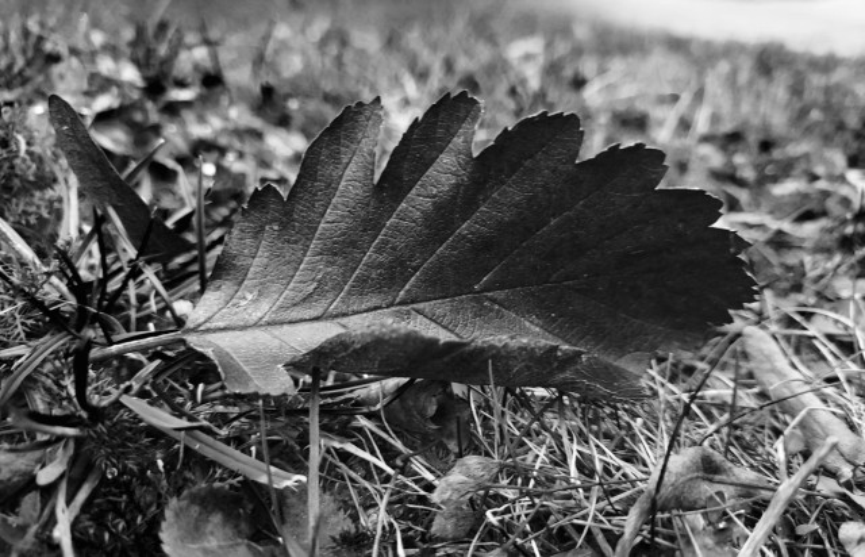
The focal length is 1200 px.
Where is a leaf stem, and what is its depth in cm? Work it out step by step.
Location: (135, 345)
Edges: (91, 356), (183, 334)
Size in the image = √((183 − 91)² + (356 − 334)²) = 95 px
Real size ≈ 1.5 cm
Depth = focal length × real size ÷ size in the image = 1200 × 1.5 ÷ 95 = 18.9 cm
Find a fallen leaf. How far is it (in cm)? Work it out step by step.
Location: (468, 260)
Edges: (212, 276), (739, 244)
Size in the image = √((739 − 212)² + (276 − 244)²) = 528 px
Real size ≈ 8.5 cm
Depth = focal length × real size ÷ size in the image = 1200 × 8.5 ÷ 528 = 19.3 cm
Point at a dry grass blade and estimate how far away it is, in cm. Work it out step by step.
Location: (212, 446)
Edges: (120, 400), (292, 486)
Size in the image = √((292 − 120)² + (486 − 400)²) = 192 px
Real size ≈ 2.8 cm
Depth = focal length × real size ÷ size in the image = 1200 × 2.8 ÷ 192 = 17.5 cm
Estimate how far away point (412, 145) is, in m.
0.20
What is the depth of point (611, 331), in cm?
19.5
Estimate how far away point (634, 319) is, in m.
0.20
